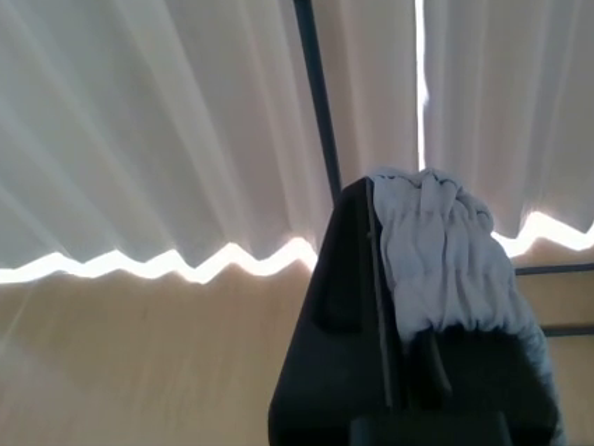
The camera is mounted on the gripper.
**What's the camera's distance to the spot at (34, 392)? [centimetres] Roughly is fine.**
It's roughly 113 centimetres from the lens.

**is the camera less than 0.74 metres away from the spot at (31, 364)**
no

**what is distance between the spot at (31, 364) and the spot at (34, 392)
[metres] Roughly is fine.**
approx 0.08 metres

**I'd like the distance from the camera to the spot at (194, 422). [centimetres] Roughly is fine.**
Depth: 99 centimetres.

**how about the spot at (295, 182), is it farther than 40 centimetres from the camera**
yes

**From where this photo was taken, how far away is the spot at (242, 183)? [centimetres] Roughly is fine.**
Roughly 104 centimetres.

